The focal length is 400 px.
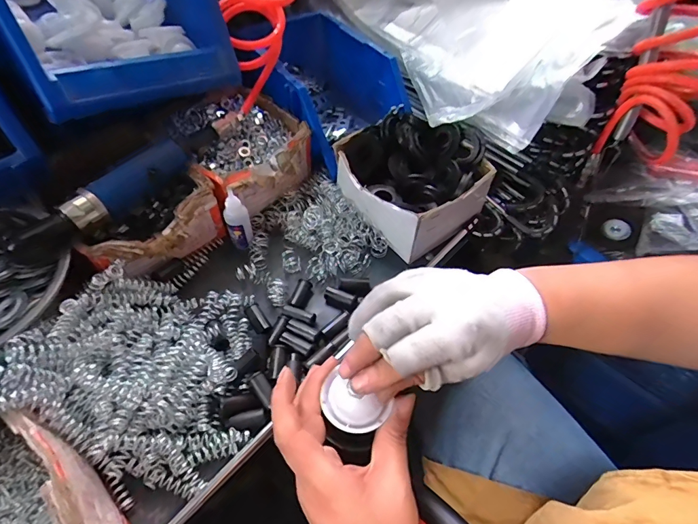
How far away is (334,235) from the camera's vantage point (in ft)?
1.484

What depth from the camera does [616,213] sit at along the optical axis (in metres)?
0.568

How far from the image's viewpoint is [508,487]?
1.448 feet

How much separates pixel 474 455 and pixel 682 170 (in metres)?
0.471

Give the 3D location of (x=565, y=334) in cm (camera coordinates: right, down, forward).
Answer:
(16.4, 5.5, 30.3)

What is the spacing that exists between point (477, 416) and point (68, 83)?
53.8 cm

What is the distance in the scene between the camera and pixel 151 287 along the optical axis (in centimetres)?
38.4

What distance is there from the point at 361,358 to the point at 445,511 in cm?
11.8

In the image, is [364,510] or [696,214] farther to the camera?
[696,214]

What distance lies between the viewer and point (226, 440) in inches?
12.80

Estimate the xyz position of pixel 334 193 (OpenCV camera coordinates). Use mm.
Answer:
(-17, -82, 477)

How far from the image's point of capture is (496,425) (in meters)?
0.459

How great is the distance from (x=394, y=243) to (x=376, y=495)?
0.268m

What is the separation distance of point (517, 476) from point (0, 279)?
54.5 centimetres

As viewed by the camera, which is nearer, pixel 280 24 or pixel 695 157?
pixel 280 24

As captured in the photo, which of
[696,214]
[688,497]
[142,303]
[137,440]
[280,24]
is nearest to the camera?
[688,497]

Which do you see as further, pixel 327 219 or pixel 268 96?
pixel 268 96

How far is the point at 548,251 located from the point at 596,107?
8.84 inches

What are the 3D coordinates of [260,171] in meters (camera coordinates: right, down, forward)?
(-0.100, -0.103, 0.452)

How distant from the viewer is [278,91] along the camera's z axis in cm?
49.8

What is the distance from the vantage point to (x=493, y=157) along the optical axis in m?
0.517

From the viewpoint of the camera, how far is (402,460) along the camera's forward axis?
0.259 m

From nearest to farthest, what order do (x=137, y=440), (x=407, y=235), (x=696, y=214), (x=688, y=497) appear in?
(x=688, y=497) → (x=137, y=440) → (x=407, y=235) → (x=696, y=214)
